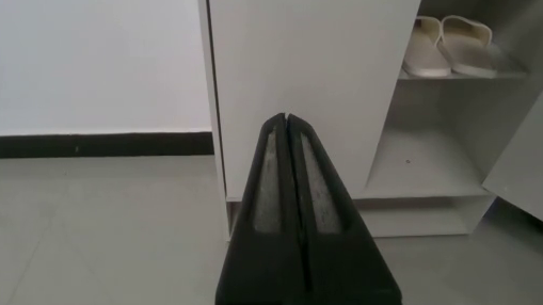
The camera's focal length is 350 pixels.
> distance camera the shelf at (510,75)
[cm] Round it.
I'd estimate 58 centimetres.
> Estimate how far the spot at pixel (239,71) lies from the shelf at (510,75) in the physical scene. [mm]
That's roughly 451 millimetres.
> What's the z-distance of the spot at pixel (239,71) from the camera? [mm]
I'd estimate 447 millimetres.
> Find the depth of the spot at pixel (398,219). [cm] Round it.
Maybe 77 centimetres.
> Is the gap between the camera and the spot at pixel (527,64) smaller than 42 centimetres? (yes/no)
No.
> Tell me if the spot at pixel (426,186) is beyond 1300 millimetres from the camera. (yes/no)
No.
